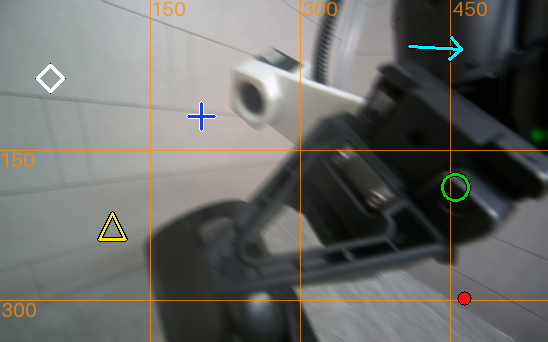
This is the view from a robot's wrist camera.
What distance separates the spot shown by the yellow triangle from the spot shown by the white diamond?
About 25.6 centimetres.

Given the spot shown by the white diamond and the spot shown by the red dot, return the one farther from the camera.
The spot shown by the red dot.

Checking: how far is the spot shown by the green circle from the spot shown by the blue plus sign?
About 44.9 centimetres.

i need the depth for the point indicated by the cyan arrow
About 9.9 centimetres.

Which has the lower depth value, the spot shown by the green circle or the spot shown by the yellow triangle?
The spot shown by the green circle.

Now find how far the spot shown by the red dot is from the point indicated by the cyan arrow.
About 72.1 centimetres.

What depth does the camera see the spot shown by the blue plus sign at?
About 43.5 centimetres.

